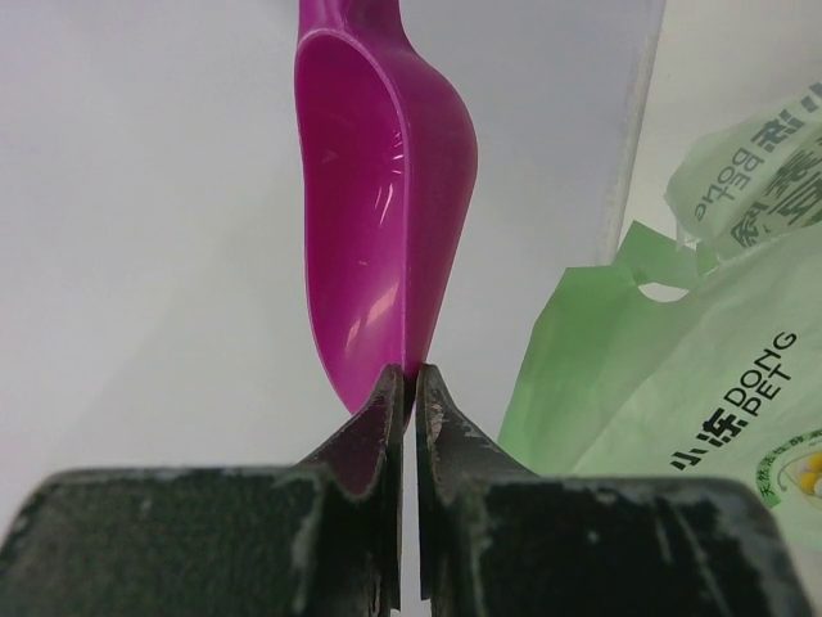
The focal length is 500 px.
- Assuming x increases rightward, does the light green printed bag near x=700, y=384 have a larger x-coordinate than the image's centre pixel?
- yes
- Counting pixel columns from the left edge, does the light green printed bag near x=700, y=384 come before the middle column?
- no
